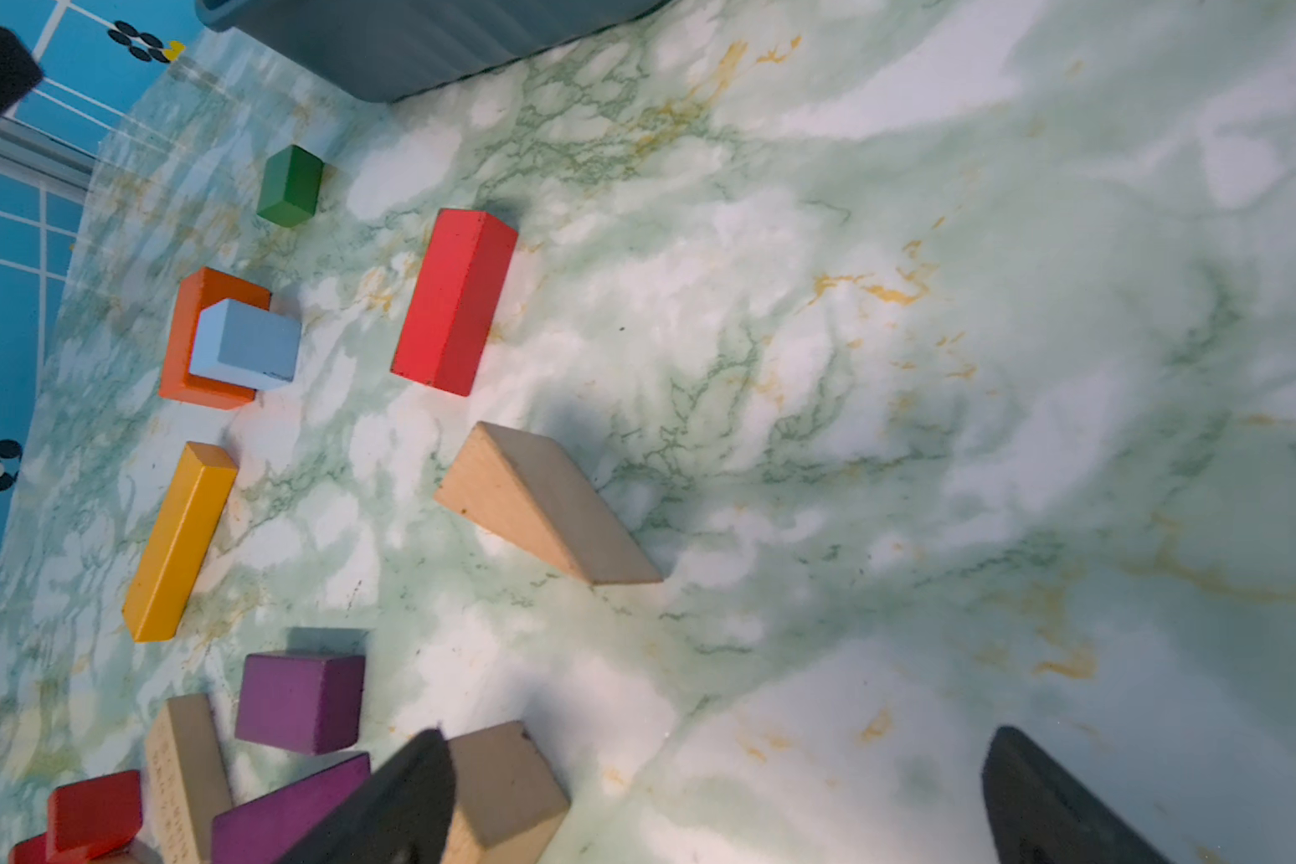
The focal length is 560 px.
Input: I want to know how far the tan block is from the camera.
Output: 13.7 cm.
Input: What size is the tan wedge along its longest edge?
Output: 5.7 cm.
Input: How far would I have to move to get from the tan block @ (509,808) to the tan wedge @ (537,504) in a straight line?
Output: 7.0 cm.
